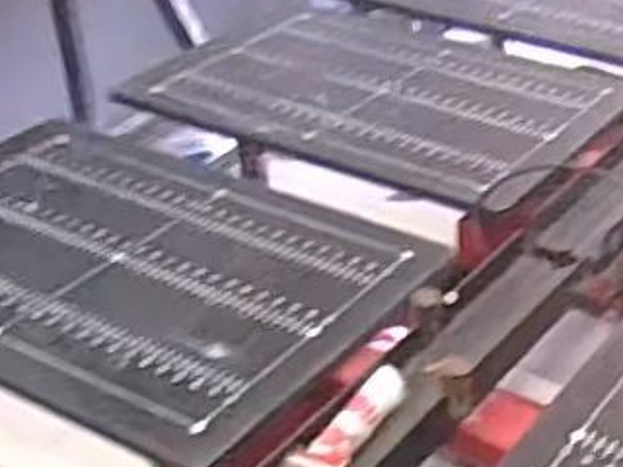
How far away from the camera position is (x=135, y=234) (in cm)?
129.8

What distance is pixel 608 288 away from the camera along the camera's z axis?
4.382 ft

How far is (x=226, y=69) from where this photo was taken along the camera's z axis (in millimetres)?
1654

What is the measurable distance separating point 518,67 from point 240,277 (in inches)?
25.19

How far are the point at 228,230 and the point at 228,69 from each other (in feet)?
1.416

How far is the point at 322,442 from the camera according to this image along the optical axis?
92.3 centimetres

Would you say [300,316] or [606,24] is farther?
[606,24]

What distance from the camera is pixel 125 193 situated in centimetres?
138.3

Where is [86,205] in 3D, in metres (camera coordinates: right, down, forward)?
(-0.255, -0.030, 1.362)

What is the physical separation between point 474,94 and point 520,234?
1.206ft

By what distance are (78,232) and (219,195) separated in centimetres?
16.5

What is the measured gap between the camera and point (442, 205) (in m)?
1.338

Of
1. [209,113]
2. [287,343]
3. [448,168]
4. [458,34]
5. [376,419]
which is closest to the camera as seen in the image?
[376,419]

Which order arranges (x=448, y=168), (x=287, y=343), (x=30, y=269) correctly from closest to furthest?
(x=287, y=343) < (x=30, y=269) < (x=448, y=168)

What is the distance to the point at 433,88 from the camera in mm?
1585

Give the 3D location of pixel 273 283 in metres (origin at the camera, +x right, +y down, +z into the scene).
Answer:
(-0.038, 0.052, 1.184)

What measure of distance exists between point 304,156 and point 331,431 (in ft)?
1.827

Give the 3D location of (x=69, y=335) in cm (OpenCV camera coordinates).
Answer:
(-22.8, 9.9, 111.8)

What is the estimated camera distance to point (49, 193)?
1.387 meters

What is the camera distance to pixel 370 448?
0.909m

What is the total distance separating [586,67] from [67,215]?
809mm

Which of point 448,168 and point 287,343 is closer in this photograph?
point 287,343

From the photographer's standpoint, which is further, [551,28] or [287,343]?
[551,28]
